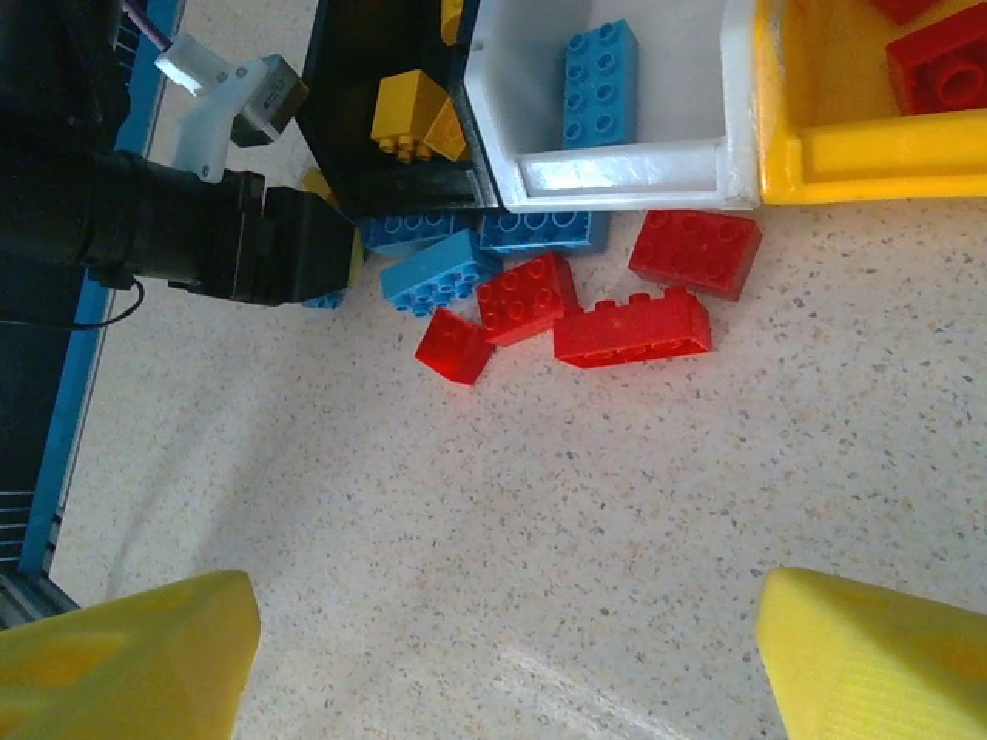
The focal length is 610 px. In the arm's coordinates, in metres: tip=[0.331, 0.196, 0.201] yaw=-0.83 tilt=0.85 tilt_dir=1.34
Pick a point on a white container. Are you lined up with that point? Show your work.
White container: at (694, 154)
Going straight down, the gripper lands at: (750, 539)
Gap right in the image: about 0.001 m
Gap up in the image: about 0.151 m
Image right, in the arm's axes = (cos(yaw), sin(yaw)) = (cos(-0.83), sin(-0.83)) = (0.675, -0.738)
Image up, in the arm's axes = (-sin(yaw), cos(yaw)) = (0.738, 0.675)
Move = gap right * image right + gap up * image up = 0.001 * (0.675, -0.738) + 0.151 * (0.738, 0.675) = (0.112, 0.101) m
Target = tip + move = (0.331, 0.196) + (0.112, 0.101) = (0.443, 0.297) m
Length of the move = sqrt(0.112^2 + 0.101^2) = 0.151 m
Lined up (within 0.02 m)? 0.151 >= 0.02, so no
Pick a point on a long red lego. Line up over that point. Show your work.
Long red lego: at (666, 327)
Going straight down, the gripper lands at: (750, 539)
Gap right in the image: about -0.019 m
Gap up in the image: about 0.087 m
Image right, in the arm's axes = (cos(yaw), sin(yaw)) = (cos(-0.83), sin(-0.83)) = (0.675, -0.738)
Image up, in the arm's axes = (-sin(yaw), cos(yaw)) = (0.738, 0.675)
Move = gap right * image right + gap up * image up = -0.019 * (0.675, -0.738) + 0.087 * (0.738, 0.675) = (0.051, 0.073) m
Target = tip + move = (0.331, 0.196) + (0.051, 0.073) = (0.382, 0.269) m
Length of the move = sqrt(0.051^2 + 0.073^2) = 0.089 m
Already lined up (within 0.02 m)? 0.089 >= 0.02, so no
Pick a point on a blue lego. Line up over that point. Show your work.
Blue lego: at (509, 235)
Going straight down, the gripper lands at: (750, 539)
Gap right in the image: about -0.101 m
Gap up in the image: about 0.153 m
Image right, in the arm's axes = (cos(yaw), sin(yaw)) = (cos(-0.83), sin(-0.83)) = (0.675, -0.738)
Image up, in the arm's axes = (-sin(yaw), cos(yaw)) = (0.738, 0.675)
Move = gap right * image right + gap up * image up = -0.101 * (0.675, -0.738) + 0.153 * (0.738, 0.675) = (0.045, 0.178) m
Target = tip + move = (0.331, 0.196) + (0.045, 0.178) = (0.376, 0.374) m
Length of the move = sqrt(0.045^2 + 0.178^2) = 0.184 m
Already lined up (within 0.02 m)? 0.184 >= 0.02, so no
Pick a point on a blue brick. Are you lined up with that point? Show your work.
Blue brick: at (602, 57)
Going straight down, the gripper lands at: (750, 539)
Gap right in the image: about -0.041 m
Gap up in the image: about 0.227 m
Image right, in the arm's axes = (cos(yaw), sin(yaw)) = (cos(-0.83), sin(-0.83)) = (0.675, -0.738)
Image up, in the arm's axes = (-sin(yaw), cos(yaw)) = (0.738, 0.675)
Move = gap right * image right + gap up * image up = -0.041 * (0.675, -0.738) + 0.227 * (0.738, 0.675) = (0.140, 0.183) m
Target = tip + move = (0.331, 0.196) + (0.140, 0.183) = (0.471, 0.379) m
Length of the move = sqrt(0.140^2 + 0.183^2) = 0.230 m
Lined up (within 0.02 m)? 0.230 >= 0.02, so no
